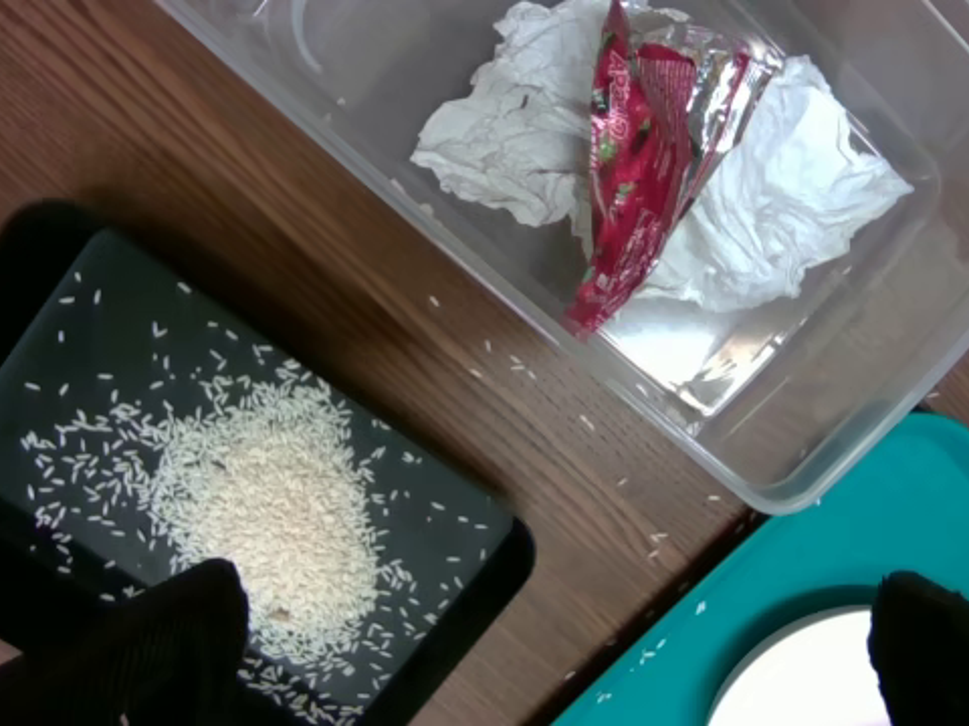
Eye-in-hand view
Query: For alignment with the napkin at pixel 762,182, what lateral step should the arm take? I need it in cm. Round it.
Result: 9 centimetres right
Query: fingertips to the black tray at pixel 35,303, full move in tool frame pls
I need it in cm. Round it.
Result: 25 centimetres left, 4 centimetres down and 22 centimetres forward
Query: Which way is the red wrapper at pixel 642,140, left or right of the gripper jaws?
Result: right
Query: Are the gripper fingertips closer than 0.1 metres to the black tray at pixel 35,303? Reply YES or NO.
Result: NO
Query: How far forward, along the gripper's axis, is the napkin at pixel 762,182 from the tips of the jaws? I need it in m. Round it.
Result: 0.24 metres
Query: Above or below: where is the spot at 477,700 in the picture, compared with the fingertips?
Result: below
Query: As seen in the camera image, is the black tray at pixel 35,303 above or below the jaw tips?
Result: above
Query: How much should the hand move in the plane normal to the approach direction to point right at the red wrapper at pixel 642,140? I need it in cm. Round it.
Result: 3 centimetres right and 4 centimetres up
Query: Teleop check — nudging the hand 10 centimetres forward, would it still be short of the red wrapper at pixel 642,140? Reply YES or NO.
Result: YES
